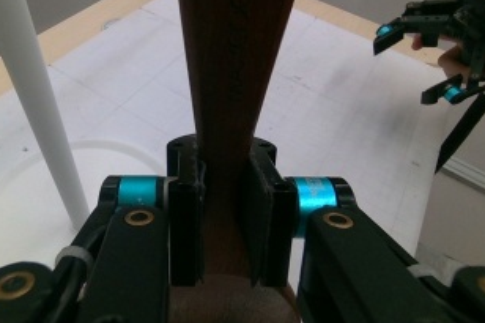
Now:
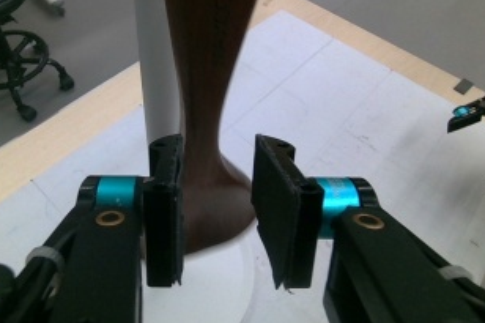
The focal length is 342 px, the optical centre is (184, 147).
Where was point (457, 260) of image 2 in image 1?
[402, 182]
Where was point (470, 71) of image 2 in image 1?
hidden
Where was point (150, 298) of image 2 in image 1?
hidden
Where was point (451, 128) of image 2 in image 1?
[377, 49]
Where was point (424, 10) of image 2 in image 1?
out of view
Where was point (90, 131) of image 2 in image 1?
out of view
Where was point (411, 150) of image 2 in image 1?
[344, 86]
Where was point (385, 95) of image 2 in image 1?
[312, 39]
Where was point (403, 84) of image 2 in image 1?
[329, 29]
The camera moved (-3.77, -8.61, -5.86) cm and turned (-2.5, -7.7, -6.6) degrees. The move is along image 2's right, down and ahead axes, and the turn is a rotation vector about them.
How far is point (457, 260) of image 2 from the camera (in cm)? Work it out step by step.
In image 1: (402, 182)
Lens distortion: small
With the camera's turn undone = (402, 182) rotated by (2.5, 7.7, 6.6) degrees = (466, 200)
Shift in y = 200 - 260 = -60 px
Pixels from centre = 200 - 147 = 53 px
Depth = (focal length * move down - pixels from centre * move ahead) / shift = (342 * (-8.61) - 53 * (-5.86)) / (-60) = (-2944.62 - (-310.58)) / (-60) = -2634.04 / (-60) = 43.9 cm
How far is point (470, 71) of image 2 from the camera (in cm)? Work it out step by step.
In image 1: hidden, so can't triangulate
Estimated depth: about 156.2 cm
